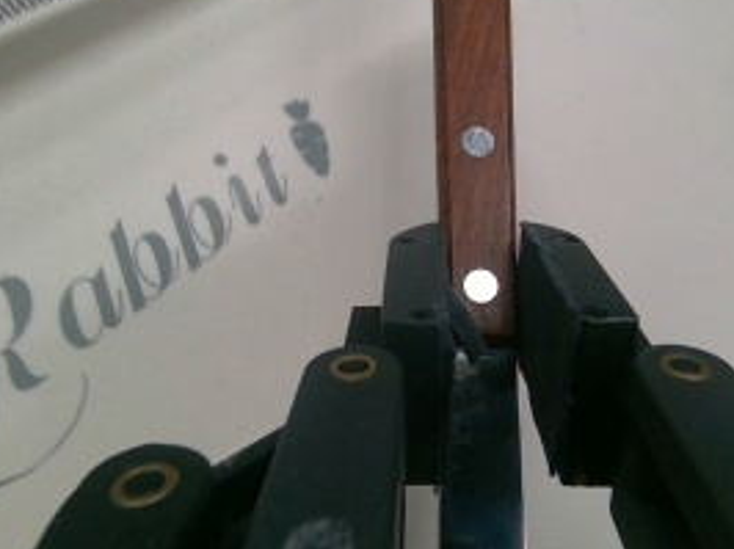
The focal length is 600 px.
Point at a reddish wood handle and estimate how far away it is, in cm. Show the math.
Position in the image: (473, 53)
Edges: (437, 140), (511, 138)
Size in pixels = √((511 − 437)² + (140 − 138)²) = 74 px
Real size ≈ 1.3 cm
Distance = focal length × real size / size in pixels = 600 × 1.3 / 74 = 10.5 cm
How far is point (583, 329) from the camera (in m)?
0.074
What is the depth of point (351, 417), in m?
0.064
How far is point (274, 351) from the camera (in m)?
0.125
